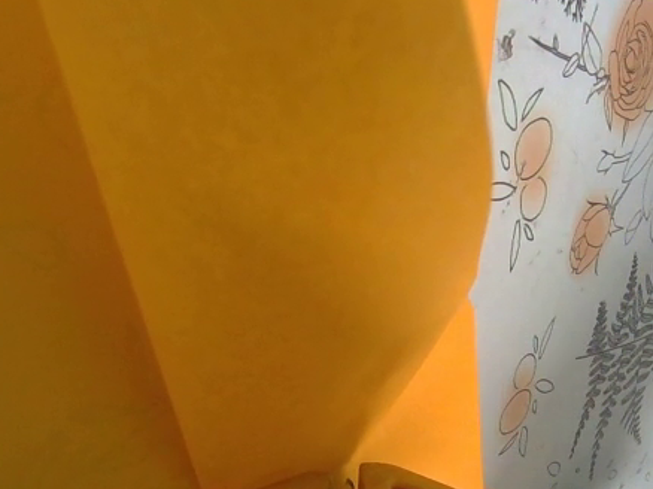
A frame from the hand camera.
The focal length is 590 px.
Of the paper @ [233, 187] and point [586, 328], the camera is farther from point [586, 328].
Weighing point [173, 407] against point [586, 352] for camera distance, the nearer is point [173, 407].
Ranking point [442, 164] and point [589, 421] by depth, the farther comes out as point [589, 421].
